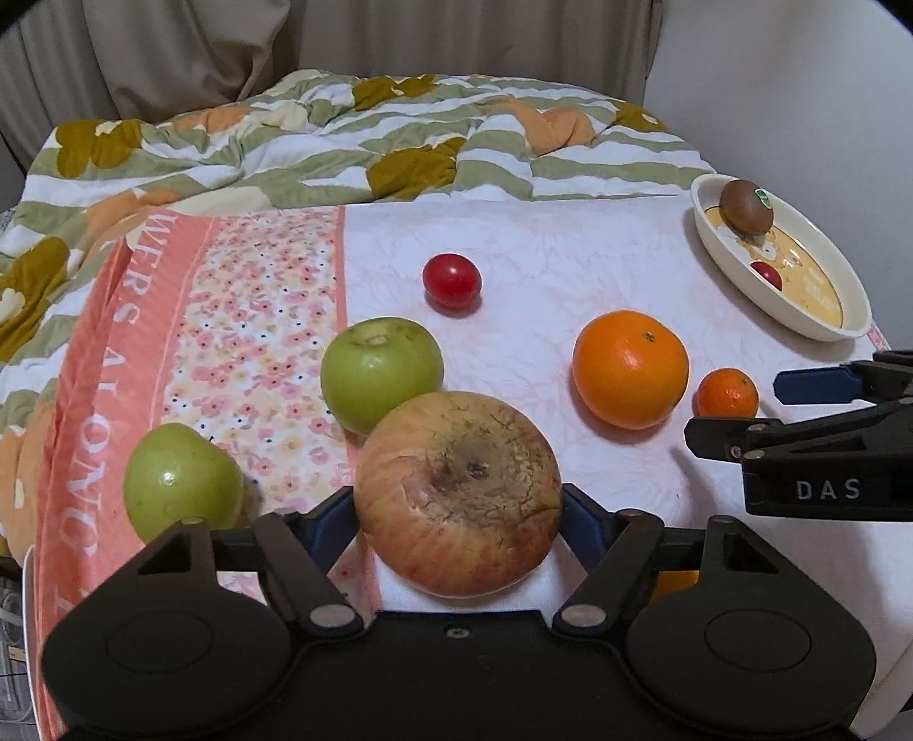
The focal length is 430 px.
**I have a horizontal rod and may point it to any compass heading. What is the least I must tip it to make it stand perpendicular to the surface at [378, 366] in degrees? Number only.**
69

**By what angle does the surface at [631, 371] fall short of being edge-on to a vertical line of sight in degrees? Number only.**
60

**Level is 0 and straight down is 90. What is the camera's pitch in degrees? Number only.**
55

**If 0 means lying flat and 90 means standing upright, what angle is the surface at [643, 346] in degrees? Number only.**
10

